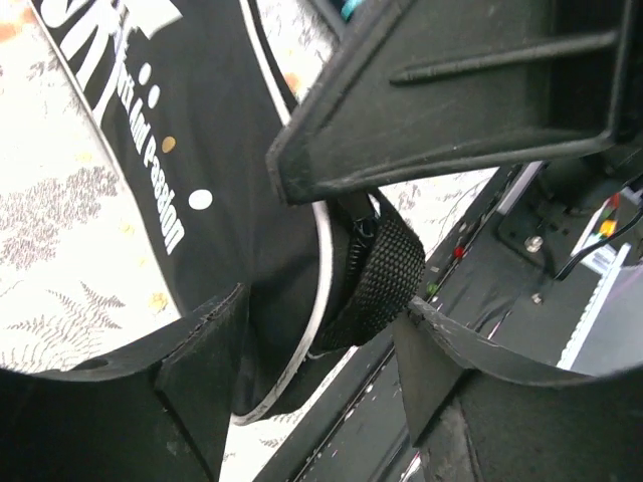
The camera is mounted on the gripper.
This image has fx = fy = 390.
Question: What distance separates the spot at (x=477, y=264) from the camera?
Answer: Around 37.2 cm.

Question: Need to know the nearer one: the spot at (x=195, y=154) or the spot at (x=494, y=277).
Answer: The spot at (x=195, y=154) is in front.

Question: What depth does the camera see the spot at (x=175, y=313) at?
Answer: Roughly 33.1 cm from the viewpoint.

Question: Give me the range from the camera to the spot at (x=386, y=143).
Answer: About 8.9 cm.

